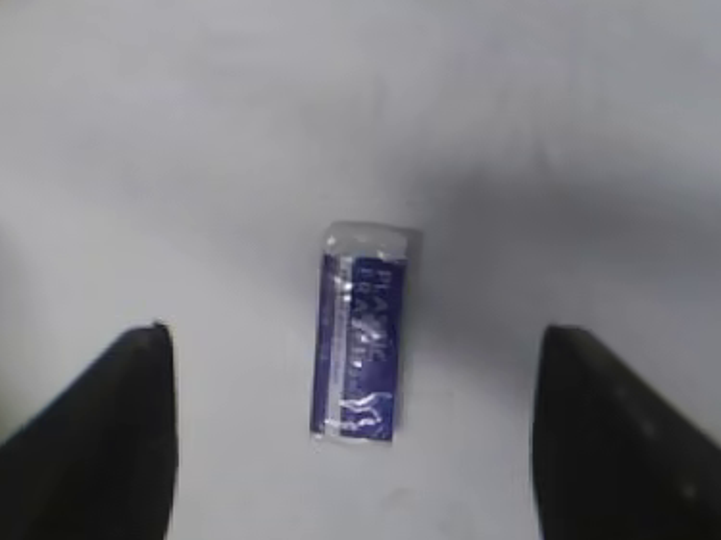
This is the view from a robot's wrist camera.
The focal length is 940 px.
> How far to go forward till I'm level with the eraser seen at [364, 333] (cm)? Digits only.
10.2
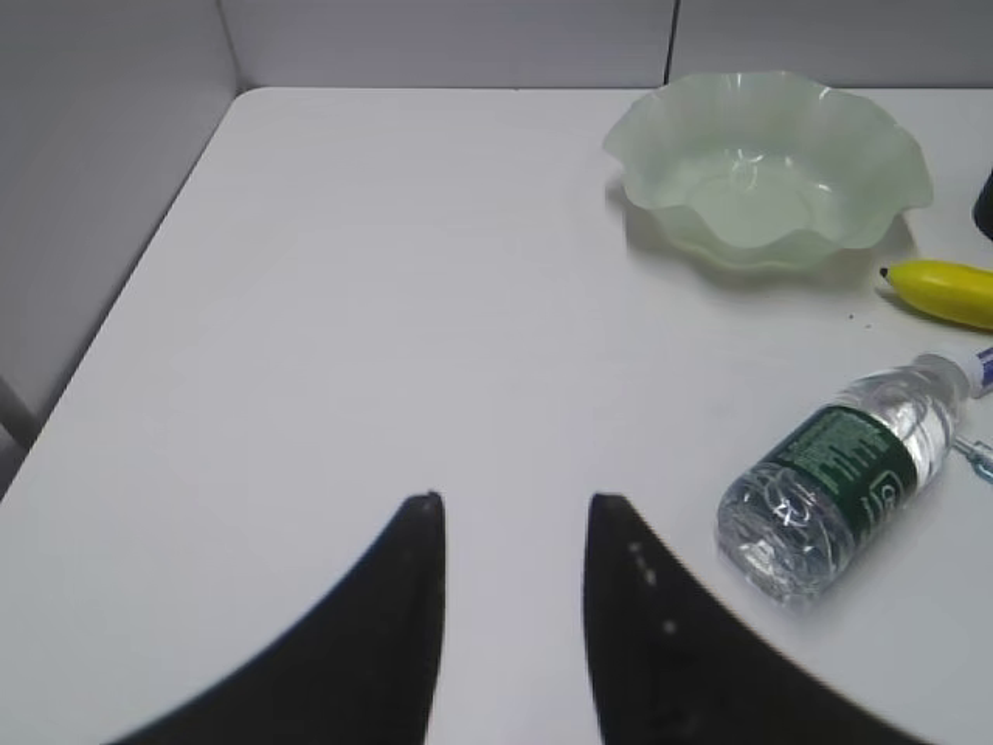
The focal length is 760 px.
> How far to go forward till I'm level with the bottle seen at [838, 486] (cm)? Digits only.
19.8
